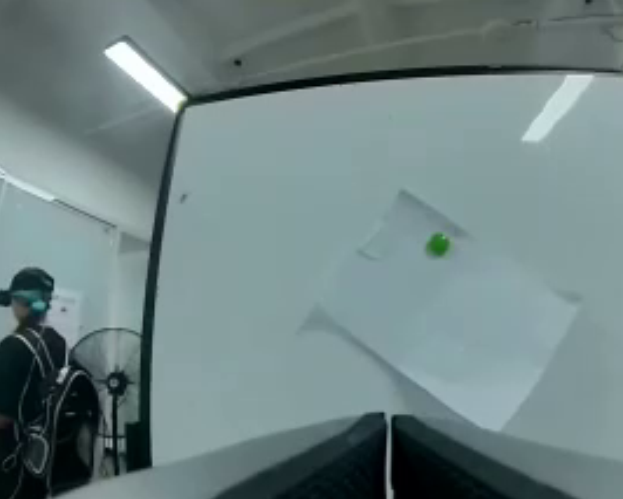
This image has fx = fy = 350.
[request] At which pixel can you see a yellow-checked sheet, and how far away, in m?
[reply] I can't find the yellow-checked sheet in this picture.
